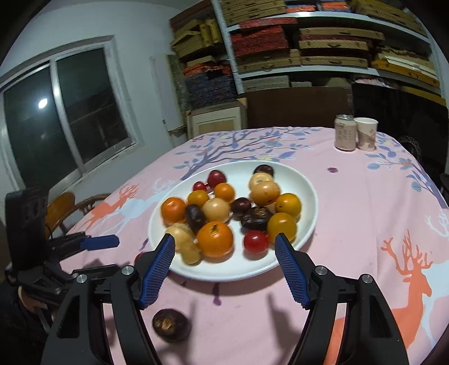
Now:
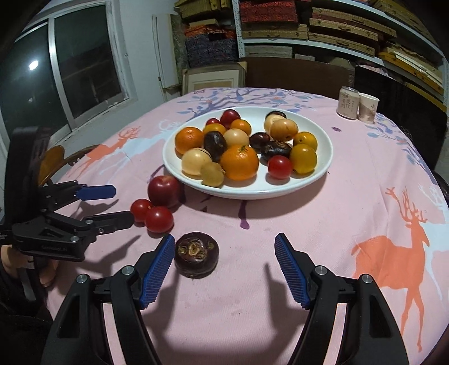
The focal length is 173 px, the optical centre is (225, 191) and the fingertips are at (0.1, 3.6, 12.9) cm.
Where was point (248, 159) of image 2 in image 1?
[220, 239]
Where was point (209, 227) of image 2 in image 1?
[184, 304]
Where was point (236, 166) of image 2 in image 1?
[210, 245]
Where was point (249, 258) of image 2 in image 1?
[216, 333]
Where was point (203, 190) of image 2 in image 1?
[176, 273]
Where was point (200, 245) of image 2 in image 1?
[172, 321]
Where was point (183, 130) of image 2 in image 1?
[166, 201]
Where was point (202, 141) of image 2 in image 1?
[184, 213]
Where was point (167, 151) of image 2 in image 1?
[153, 222]
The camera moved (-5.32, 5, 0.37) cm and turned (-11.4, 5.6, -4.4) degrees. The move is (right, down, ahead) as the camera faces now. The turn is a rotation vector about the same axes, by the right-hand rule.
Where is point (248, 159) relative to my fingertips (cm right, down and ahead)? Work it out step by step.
Match in image 1: (220, 239)
Lens distortion: small
With the camera's turn undone = (220, 239) rotated by (11.4, -5.6, 4.4) degrees = (201, 203)
Parallax in x = 201 - 248 = -47 px
Pixels from centre = 201 - 225 = -24 px
Depth = (focal length * move right - pixels from centre * move ahead) / parallax = (173 * (-5.32) - (-24) * 0.37) / (-47) = (-920.36 - (-8.88)) / (-47) = -911.48 / (-47) = 19.4 cm
Right of the camera = (x - centre x) * depth / focal length = (248 - 225) * 19.4 / 173 = 2.6 cm
Down from the camera = (y - centre y) * depth / focal length = (159 - 191) * 19.4 / 173 = -3.6 cm
Offset = (right, down, depth) - fingertips = (2.6, -3.6, 19.4) - (0.1, 3.6, 12.9) = (2.5, -7.2, 6.5) cm
Between the fingers? no
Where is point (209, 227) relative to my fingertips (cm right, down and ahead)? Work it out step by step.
Match in image 1: (184, 304)
Lens distortion: too large to triangulate
Depth by eye: about 17.7 cm
Right of the camera = (x - centre x) * depth / focal length = (209 - 225) * 17.7 / 173 = -1.6 cm
Down from the camera = (y - centre y) * depth / focal length = (227 - 191) * 17.7 / 173 = 3.7 cm
Offset = (right, down, depth) - fingertips = (-1.6, 3.7, 17.7) - (0.1, 3.6, 12.9) = (-1.7, 0.1, 4.8) cm
Between the fingers? no
